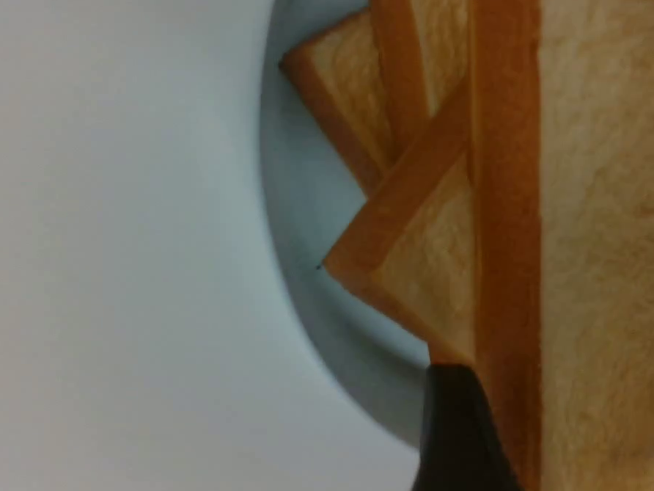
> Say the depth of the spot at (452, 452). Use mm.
89mm
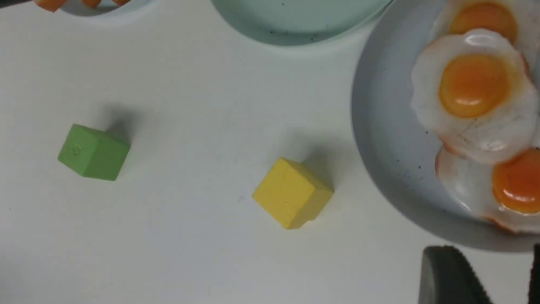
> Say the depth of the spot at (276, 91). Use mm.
378mm
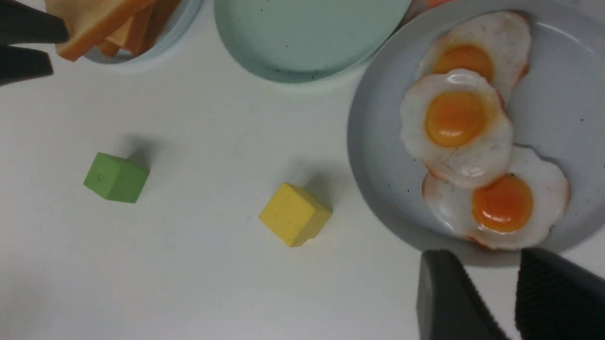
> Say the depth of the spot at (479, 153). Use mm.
292mm
